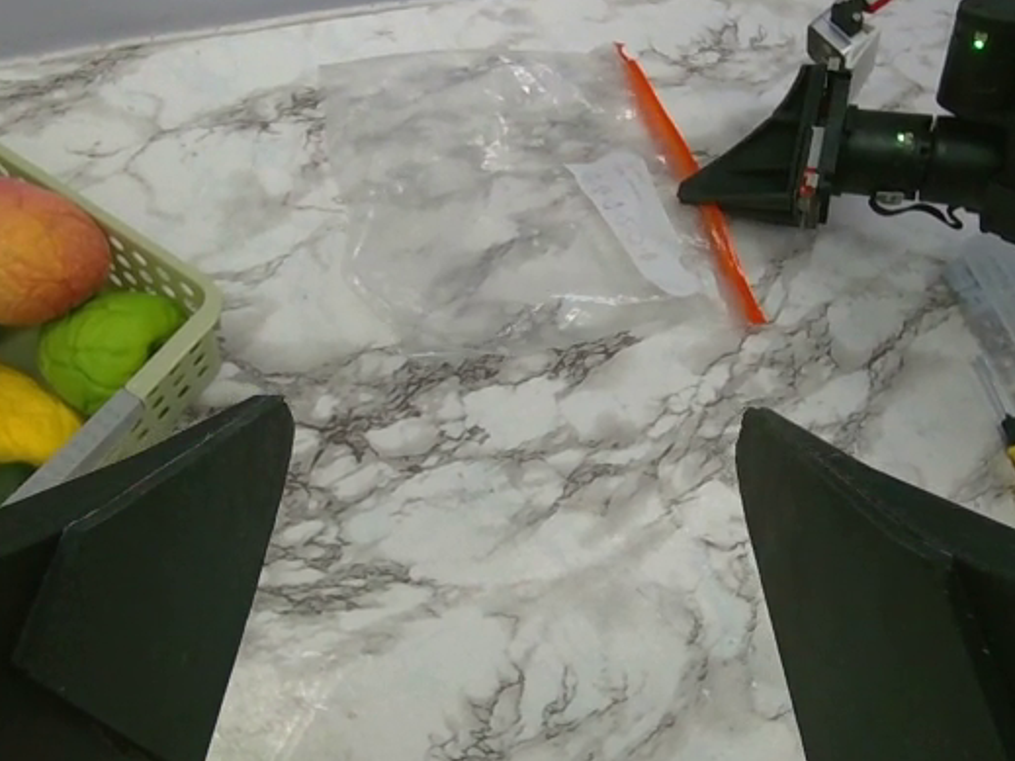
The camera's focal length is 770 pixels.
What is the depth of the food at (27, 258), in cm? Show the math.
Physical size ≈ 6.6 cm
Opposite edges: (5, 326), (50, 191)
Size in pixels = sqrt((50 - 5)^2 + (326 - 191)^2) = 142 px
Depth = focal length * physical size / size in pixels = 770 * 6.6 / 142 = 35.8 cm
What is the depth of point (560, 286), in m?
0.510
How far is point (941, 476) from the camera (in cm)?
49.9
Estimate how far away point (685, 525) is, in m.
0.448
